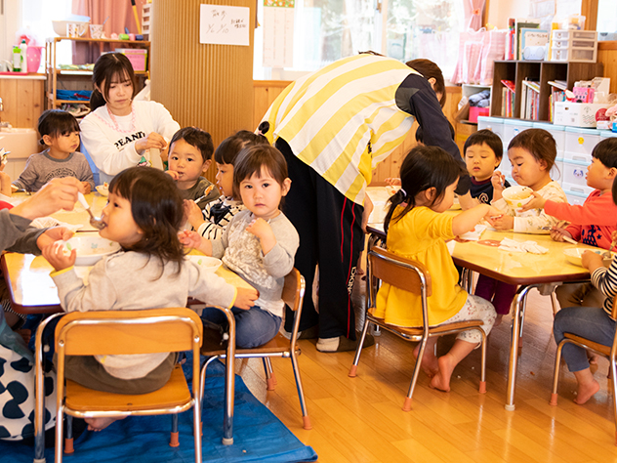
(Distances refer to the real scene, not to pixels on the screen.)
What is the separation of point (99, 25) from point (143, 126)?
10.8 feet

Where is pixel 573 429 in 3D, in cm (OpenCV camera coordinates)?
(86, 65, 257)

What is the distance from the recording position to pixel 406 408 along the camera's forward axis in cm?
265

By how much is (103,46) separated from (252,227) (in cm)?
501

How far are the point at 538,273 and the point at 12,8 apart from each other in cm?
581

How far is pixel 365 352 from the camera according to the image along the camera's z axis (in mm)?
3262

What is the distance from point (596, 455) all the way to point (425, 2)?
21.5 ft

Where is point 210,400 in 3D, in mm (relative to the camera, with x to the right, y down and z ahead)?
(-335, 578, 2631)

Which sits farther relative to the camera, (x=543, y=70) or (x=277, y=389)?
(x=543, y=70)

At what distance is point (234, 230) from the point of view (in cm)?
254

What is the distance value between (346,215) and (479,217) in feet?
2.74

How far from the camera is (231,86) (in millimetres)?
4120

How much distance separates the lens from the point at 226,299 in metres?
2.01

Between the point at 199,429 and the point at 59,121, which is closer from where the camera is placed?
the point at 199,429

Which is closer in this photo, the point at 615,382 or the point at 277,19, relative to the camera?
the point at 615,382

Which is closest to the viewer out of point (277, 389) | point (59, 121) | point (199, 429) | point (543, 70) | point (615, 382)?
point (199, 429)

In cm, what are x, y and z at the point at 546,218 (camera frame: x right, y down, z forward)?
(95, -5, 313)

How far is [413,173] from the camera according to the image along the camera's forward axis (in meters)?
2.68

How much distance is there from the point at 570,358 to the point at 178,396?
144cm

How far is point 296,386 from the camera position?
272 centimetres

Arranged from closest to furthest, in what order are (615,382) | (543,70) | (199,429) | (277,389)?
(199,429)
(615,382)
(277,389)
(543,70)

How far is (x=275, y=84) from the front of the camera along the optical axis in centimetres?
767

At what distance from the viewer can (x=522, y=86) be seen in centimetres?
699
